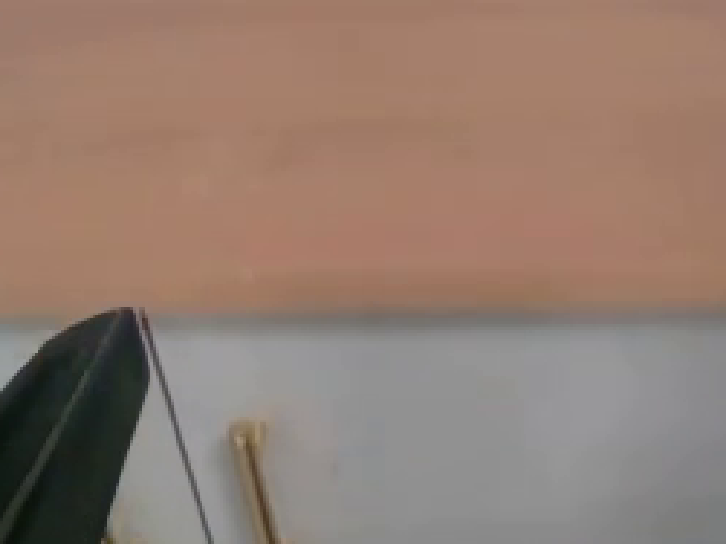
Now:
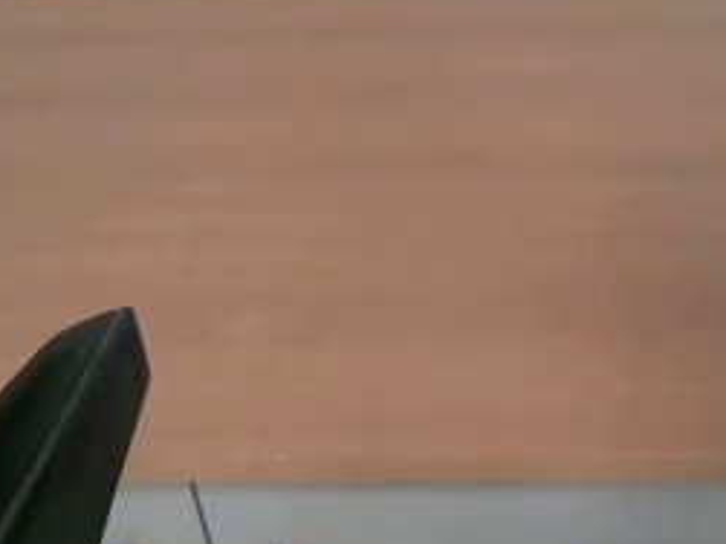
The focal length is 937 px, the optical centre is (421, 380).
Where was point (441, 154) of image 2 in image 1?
[439, 0]
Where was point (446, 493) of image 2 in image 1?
[447, 314]
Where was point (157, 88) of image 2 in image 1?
out of view
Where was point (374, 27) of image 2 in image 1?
out of view
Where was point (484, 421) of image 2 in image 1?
[491, 237]
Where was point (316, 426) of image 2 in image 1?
[293, 246]
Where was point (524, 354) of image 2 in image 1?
[537, 175]
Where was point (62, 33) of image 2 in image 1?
out of view
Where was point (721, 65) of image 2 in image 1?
out of view
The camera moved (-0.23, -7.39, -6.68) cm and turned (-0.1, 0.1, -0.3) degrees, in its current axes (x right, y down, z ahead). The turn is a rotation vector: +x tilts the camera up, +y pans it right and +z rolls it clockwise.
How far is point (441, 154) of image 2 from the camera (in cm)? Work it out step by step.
In image 1: (439, 0)
Lens distortion: small
Corrected for the turn = (439, 0) rotated by (0.1, -0.1, 0.3) degrees = (439, -2)
Parallax in y = -2 - 154 = -156 px
Pixels from centre = -2 - 380 = -382 px
Depth = (focal length * move down - pixels from centre * move ahead) / parallax = (937 * (-7.39) - (-382) * (-6.68)) / (-156) = (-6924.43 - 2551.76) / (-156) = -9476.19 / (-156) = 60.7 cm
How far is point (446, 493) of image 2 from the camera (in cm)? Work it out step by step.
In image 1: (447, 314)
Lens distortion: small
Corrected for the turn = (447, 314) rotated by (0.1, -0.1, 0.3) degrees = (446, 312)
Parallax in y = 312 - 493 = -181 px
Pixels from centre = 312 - 380 = -68 px
Depth = (focal length * move down - pixels from centre * move ahead) / parallax = (937 * (-7.39) - (-68) * (-6.68)) / (-181) = (-6924.43 - 454.24) / (-181) = -7378.67 / (-181) = 40.8 cm
